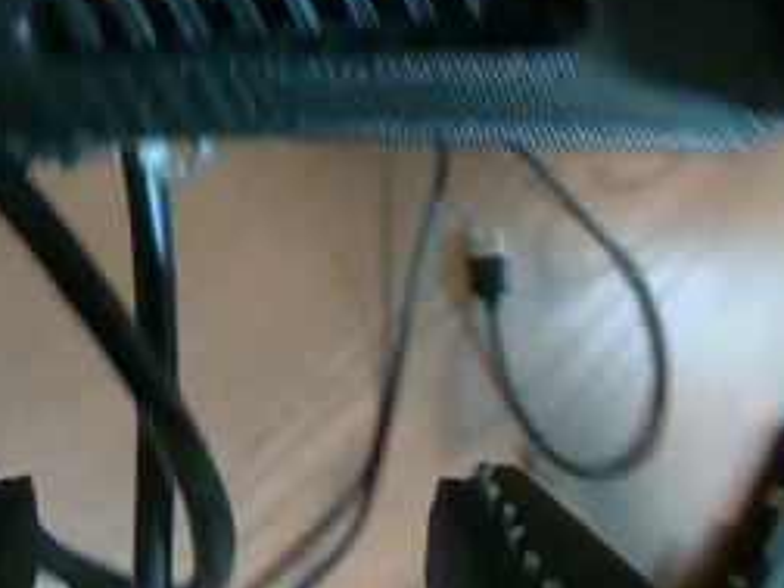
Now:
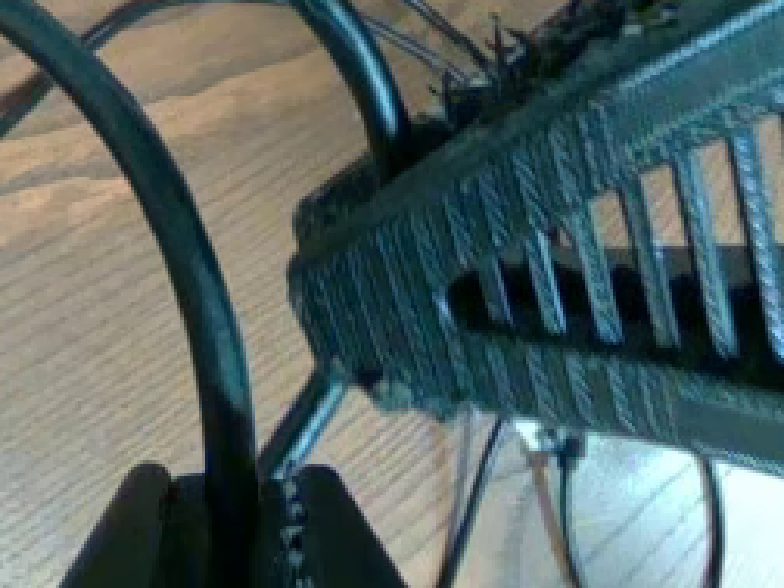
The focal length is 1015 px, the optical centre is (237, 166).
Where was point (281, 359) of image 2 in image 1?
[185, 238]
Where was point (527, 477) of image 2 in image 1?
[455, 322]
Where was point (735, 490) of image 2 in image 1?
[673, 309]
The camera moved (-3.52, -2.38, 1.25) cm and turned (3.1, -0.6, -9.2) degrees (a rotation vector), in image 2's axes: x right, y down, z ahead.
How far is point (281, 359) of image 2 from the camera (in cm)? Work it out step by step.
In image 1: (185, 238)
Lens distortion: small
Without the rotation = (185, 238) rotated by (-3.1, 0.6, 9.2) degrees = (180, 285)
Parallax in x = 180 - 281 = -101 px
Pixels from centre = 180 - 237 = -57 px
Depth = (focal length · move right - pixels from centre · move ahead) / parallax = (1015 · (-3.52) - (-57) · 1.25) / (-101) = (-3572.8 - (-71.25)) / (-101) = -3501.55 / (-101) = 34.7 cm
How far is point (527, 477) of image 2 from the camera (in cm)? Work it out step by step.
In image 1: (455, 322)
Lens distortion: small
Without the rotation = (455, 322) rotated by (-3.1, 0.6, 9.2) degrees = (436, 413)
Parallax in x = 436 - 527 = -91 px
Pixels from centre = 436 - 237 = 199 px
Depth = (focal length · move right - pixels from centre · move ahead) / parallax = (1015 · (-3.52) - 199 · 1.25) / (-91) = (-3572.8 - 248.75) / (-91) = -3821.55 / (-91) = 42.0 cm
